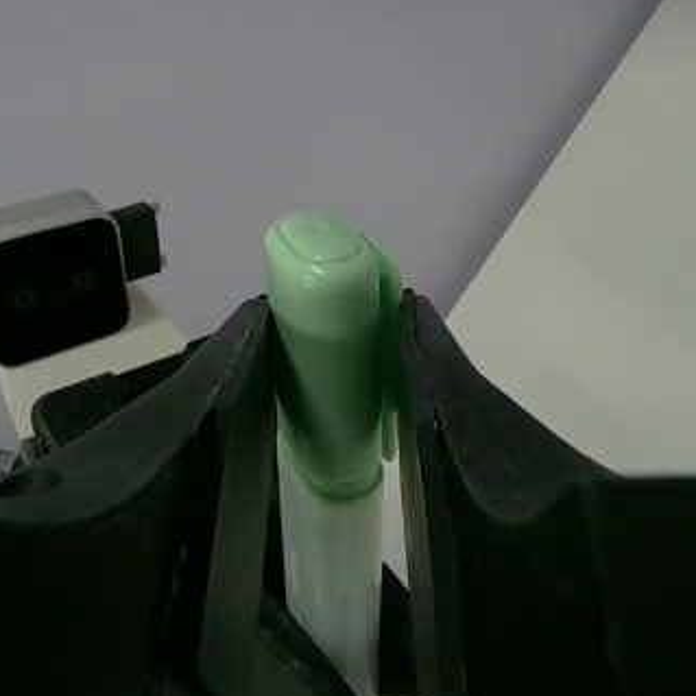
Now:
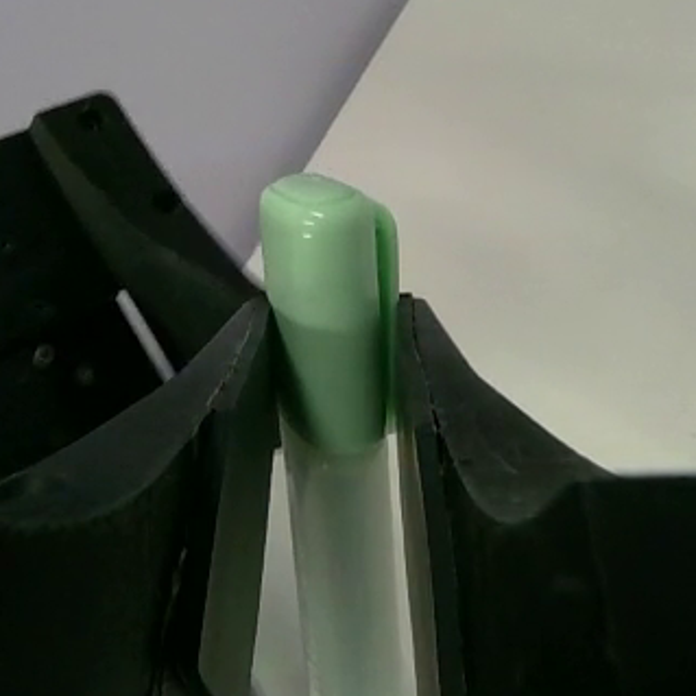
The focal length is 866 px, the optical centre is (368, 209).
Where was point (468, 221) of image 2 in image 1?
[633, 366]
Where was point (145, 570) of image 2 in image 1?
on the gripper
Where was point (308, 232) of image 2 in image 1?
moved
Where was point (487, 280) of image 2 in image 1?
[654, 433]
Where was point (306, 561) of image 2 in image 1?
moved
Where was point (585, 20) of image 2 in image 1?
out of view
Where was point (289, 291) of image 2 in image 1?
moved
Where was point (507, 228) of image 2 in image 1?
[677, 380]
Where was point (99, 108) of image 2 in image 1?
moved
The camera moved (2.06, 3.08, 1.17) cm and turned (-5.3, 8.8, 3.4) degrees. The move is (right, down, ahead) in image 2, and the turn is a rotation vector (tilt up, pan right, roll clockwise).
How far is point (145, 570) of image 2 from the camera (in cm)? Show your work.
In image 1: it moves with the camera, so can't triangulate
Estimated depth ≈ 6.2 cm
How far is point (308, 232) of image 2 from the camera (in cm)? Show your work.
In image 1: it moved, so can't triangulate
Estimated depth ≈ 12.8 cm
